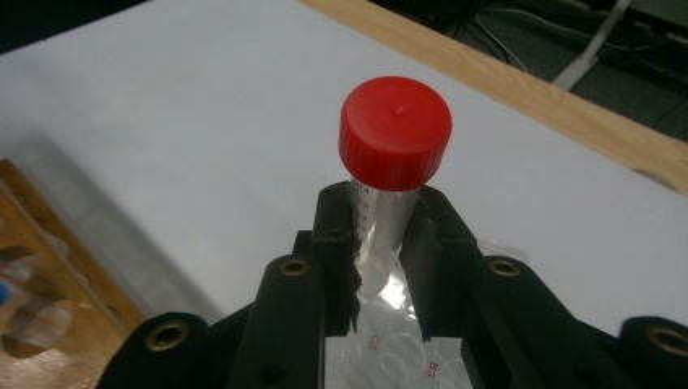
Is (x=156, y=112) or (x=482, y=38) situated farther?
(x=482, y=38)

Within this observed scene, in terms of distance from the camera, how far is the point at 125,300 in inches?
7.89

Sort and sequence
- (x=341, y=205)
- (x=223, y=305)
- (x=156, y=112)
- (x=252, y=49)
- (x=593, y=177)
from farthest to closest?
(x=252, y=49)
(x=156, y=112)
(x=593, y=177)
(x=223, y=305)
(x=341, y=205)

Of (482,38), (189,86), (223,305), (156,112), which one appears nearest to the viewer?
(223,305)

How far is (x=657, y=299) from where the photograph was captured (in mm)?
228

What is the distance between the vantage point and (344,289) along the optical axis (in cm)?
7.7

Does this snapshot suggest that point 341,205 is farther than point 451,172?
No

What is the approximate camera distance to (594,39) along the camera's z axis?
1345mm

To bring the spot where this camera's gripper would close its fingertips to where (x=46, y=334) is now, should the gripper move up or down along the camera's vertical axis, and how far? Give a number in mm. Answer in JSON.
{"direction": "down", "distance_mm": 43}

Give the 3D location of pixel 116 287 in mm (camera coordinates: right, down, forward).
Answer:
(-133, 55, 205)

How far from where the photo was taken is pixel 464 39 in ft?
5.100

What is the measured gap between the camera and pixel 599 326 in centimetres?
21.6

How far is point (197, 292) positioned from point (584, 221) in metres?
0.278

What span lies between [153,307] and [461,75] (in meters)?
0.365

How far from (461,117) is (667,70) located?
5.620 ft

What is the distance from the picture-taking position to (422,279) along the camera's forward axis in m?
0.081

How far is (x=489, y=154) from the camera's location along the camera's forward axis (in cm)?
29.7

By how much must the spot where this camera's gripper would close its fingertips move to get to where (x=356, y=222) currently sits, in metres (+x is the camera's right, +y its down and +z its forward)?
(-0.006, 0.000, -0.029)

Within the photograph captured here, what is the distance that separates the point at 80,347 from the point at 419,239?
0.402ft

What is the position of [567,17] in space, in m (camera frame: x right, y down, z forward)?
(1.070, -0.848, 1.674)

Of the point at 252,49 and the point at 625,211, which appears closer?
the point at 625,211

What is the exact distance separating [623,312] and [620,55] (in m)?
1.761

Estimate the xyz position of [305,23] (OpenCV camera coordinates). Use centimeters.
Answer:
(-4.4, -19.9, 41.0)

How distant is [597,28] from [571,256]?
189.6 centimetres

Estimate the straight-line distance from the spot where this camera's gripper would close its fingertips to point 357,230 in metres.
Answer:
0.027

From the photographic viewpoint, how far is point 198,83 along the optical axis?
0.339m

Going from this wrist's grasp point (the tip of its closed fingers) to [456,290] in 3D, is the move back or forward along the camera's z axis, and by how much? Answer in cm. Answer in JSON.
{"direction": "back", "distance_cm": 3.6}
